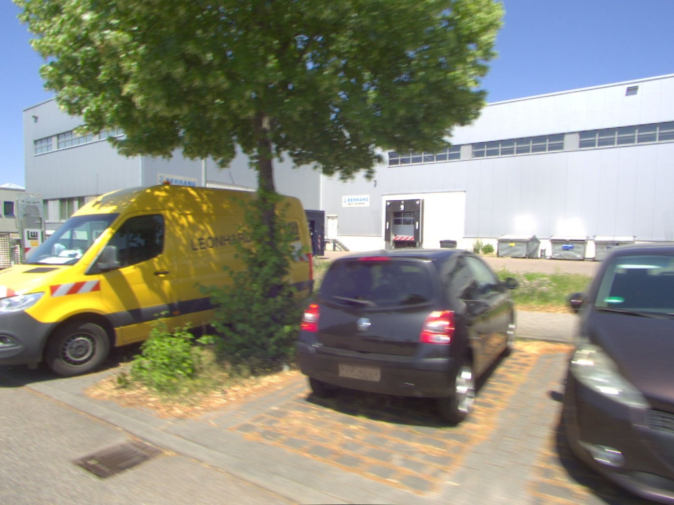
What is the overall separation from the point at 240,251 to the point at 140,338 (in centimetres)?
187

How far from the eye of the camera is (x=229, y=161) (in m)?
5.06

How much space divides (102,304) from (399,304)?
14.0ft

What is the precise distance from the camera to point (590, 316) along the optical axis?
301 cm

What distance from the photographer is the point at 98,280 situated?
5.57 meters

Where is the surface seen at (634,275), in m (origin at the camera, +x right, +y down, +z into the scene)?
(2.91, 0.22, 3.97)

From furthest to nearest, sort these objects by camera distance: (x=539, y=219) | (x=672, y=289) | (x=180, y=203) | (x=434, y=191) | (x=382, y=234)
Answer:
1. (x=382, y=234)
2. (x=434, y=191)
3. (x=539, y=219)
4. (x=180, y=203)
5. (x=672, y=289)

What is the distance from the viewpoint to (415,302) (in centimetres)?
349

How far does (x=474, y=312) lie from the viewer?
384 centimetres

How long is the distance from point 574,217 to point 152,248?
2919 centimetres

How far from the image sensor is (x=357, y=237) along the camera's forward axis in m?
38.6

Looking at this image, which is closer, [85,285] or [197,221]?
[85,285]

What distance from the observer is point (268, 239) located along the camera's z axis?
5774 mm

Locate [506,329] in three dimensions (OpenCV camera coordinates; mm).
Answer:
(2183, 956, 5251)

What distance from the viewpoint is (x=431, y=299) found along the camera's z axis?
3498 mm

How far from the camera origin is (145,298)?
6136 mm

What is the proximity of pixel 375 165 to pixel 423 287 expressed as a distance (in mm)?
2445

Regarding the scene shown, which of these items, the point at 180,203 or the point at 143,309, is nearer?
the point at 143,309

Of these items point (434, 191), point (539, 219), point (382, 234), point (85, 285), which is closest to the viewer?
point (85, 285)

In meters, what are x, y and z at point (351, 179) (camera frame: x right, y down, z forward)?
(0.20, -0.97, 5.70)

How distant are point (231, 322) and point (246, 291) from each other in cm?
51

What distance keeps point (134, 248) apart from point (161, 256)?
2.04 ft
